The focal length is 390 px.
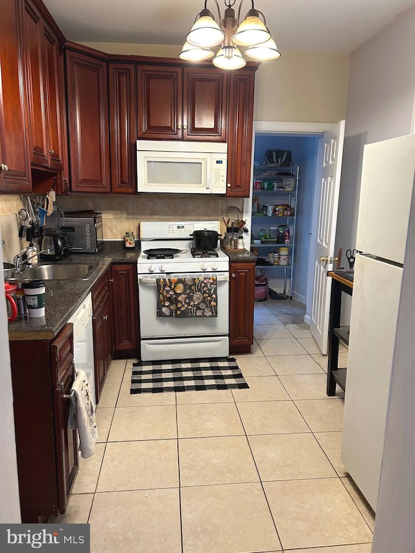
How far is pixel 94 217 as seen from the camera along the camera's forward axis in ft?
10.6

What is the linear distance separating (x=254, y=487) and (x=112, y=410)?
109 cm

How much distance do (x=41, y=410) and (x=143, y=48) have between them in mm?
3108

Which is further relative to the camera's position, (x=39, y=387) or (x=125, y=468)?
(x=125, y=468)

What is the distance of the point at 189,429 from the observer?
7.75ft

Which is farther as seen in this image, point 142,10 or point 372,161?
point 142,10

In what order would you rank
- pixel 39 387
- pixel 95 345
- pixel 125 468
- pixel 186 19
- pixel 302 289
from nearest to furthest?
1. pixel 39 387
2. pixel 125 468
3. pixel 95 345
4. pixel 186 19
5. pixel 302 289

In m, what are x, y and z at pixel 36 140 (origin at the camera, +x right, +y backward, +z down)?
(-1.01, -2.30, -0.80)

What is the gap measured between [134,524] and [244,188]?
260cm

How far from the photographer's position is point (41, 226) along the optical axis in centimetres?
297

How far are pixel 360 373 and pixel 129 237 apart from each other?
2.36m

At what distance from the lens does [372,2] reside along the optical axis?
2.61 m

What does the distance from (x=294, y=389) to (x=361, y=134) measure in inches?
88.8

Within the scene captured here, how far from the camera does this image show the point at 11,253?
8.30 feet

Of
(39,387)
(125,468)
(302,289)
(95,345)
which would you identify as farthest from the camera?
(302,289)

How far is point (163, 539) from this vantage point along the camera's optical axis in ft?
5.28

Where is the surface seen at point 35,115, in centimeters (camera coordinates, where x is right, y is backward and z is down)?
(-101, -230, -95)

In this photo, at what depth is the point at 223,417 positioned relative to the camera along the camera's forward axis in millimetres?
2498

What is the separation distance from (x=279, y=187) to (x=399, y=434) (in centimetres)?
484

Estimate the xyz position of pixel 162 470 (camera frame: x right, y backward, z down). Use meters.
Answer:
(-0.23, -2.01, 1.00)

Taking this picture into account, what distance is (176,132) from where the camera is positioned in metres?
3.22

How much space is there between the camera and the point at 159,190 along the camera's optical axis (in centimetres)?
325
